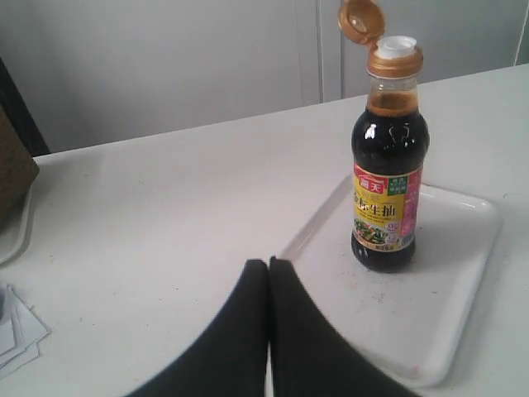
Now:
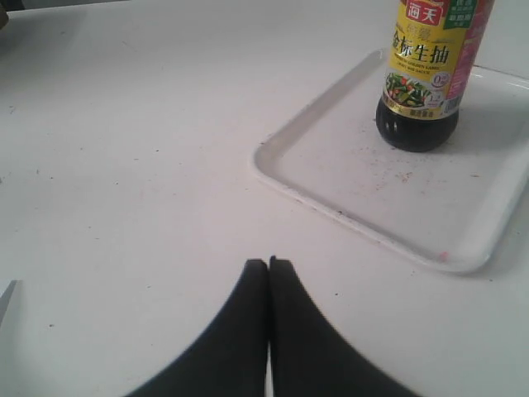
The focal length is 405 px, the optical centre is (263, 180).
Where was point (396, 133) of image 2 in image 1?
[368, 259]
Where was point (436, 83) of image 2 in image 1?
[390, 228]
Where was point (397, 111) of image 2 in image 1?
[365, 245]
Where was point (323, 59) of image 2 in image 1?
[306, 184]
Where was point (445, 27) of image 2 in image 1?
[388, 194]
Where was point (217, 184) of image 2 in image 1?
hidden
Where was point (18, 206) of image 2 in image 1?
[71, 354]
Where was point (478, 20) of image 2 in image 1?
[412, 188]
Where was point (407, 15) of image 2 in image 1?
[360, 185]
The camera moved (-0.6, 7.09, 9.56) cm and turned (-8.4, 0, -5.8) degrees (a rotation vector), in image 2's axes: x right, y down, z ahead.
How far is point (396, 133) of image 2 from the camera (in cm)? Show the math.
Same point in image 1: (368, 259)
Lens distortion: small
Corrected for the turn = (368, 259) rotated by (8.4, 0, 5.8) degrees = (361, 209)
Shift in y = 209 - 133 = 76 px
Pixels from centre = 209 - 180 = 29 px
Depth = (focal length * move down - pixels from centre * move ahead) / shift = (405 * 7.09 - 29 * 9.56) / 76 = (2871.45 - 277.24) / 76 = 2594.21 / 76 = 34.1 cm
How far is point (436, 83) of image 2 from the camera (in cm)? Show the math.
Same point in image 1: (390, 228)
Lens distortion: small
Corrected for the turn = (390, 228) rotated by (8.4, 0, 5.8) degrees = (386, 181)
Shift in y = 181 - 83 = 98 px
Pixels from centre = 181 - 180 = 1 px
Depth = (focal length * move down - pixels from centre * move ahead) / shift = (405 * 7.09 - 1 * 9.56) / 98 = (2871.45 - 9.56) / 98 = 2861.89 / 98 = 29.2 cm
